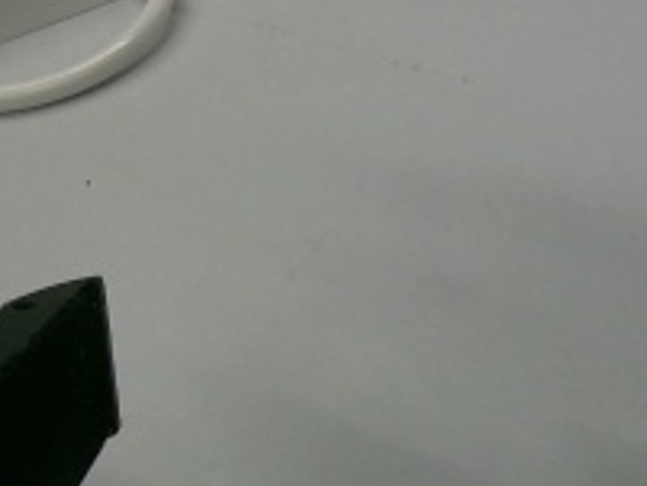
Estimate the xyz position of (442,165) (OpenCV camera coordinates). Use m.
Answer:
(0.029, -0.018, 0.166)

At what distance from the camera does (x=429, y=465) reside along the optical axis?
121 millimetres

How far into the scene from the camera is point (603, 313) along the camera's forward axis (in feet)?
0.443

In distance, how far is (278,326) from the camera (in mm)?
143

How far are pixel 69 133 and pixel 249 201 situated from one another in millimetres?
59

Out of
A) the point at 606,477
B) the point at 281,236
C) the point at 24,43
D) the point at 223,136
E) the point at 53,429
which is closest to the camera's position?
the point at 53,429

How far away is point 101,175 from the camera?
179mm

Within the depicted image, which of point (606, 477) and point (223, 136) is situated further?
point (223, 136)

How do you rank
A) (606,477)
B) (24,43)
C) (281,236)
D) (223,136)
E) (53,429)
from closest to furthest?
1. (53,429)
2. (606,477)
3. (281,236)
4. (223,136)
5. (24,43)

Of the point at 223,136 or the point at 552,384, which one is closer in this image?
the point at 552,384

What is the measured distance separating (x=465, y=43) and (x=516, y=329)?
9.4 cm

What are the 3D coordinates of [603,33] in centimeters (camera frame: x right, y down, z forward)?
(7.8, -5.8, 19.0)

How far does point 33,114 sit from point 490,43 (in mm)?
128

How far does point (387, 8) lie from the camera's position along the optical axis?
21.0 cm

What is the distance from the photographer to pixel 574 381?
12.7cm

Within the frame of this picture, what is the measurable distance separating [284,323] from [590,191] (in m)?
0.075

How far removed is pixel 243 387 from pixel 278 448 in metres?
0.015

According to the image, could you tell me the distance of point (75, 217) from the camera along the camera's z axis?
0.171 meters

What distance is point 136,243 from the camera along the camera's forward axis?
163 millimetres

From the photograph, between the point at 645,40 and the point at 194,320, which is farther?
the point at 645,40

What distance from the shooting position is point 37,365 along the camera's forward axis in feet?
0.248

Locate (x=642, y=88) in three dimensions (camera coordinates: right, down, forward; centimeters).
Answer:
(8.1, -3.9, 17.4)
